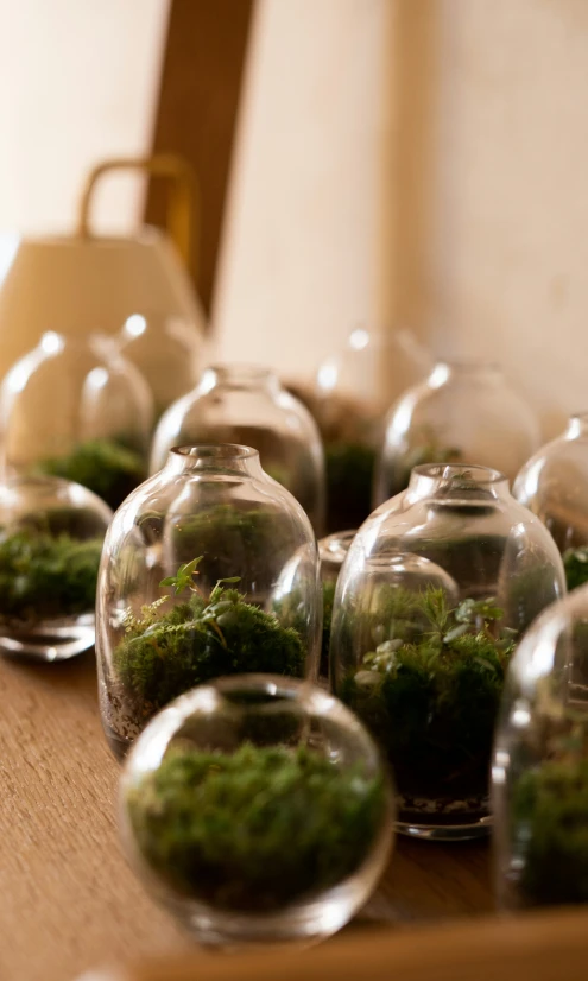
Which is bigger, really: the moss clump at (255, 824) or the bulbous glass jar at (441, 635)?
the bulbous glass jar
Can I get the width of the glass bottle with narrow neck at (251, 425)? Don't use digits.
eight centimetres
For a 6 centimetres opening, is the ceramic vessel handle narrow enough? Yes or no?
no
